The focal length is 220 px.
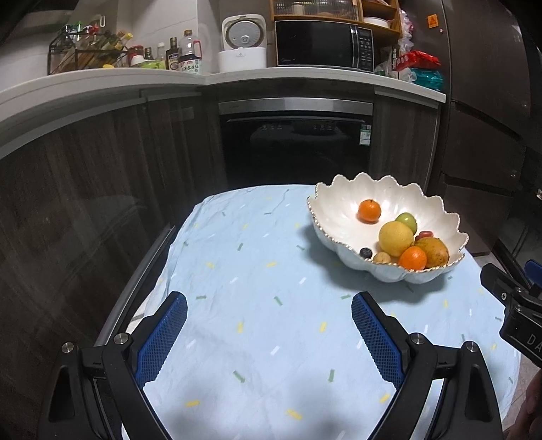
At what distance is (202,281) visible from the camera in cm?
29.1

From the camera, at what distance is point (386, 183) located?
1.389 ft

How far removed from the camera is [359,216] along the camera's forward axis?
40.9cm

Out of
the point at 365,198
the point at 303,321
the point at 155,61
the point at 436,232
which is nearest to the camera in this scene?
the point at 303,321

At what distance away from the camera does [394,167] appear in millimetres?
809

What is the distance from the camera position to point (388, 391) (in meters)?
0.145

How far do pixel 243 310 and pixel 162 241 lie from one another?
1.081 ft

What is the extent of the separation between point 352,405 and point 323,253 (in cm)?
23.2

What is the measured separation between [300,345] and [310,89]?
781 mm

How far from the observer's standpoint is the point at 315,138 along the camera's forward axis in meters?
0.783

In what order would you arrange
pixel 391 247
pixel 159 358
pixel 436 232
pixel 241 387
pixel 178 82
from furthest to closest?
pixel 178 82 → pixel 436 232 → pixel 391 247 → pixel 241 387 → pixel 159 358

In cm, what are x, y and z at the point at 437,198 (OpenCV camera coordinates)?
(33.1, -4.8, 33.9)

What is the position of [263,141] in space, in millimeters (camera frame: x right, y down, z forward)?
(-30, -305, 804)

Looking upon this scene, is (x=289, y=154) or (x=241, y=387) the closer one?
(x=241, y=387)

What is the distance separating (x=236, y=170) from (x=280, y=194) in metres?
0.430

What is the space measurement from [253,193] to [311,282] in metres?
0.292

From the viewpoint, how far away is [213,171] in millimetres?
852

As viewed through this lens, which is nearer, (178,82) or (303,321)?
(303,321)

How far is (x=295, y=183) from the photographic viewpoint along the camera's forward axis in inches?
35.21

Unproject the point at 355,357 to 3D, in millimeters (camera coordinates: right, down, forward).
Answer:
(92, 146, 188)

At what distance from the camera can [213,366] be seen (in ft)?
0.608

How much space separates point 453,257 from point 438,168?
0.747 metres

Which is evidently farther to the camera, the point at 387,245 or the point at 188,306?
the point at 387,245
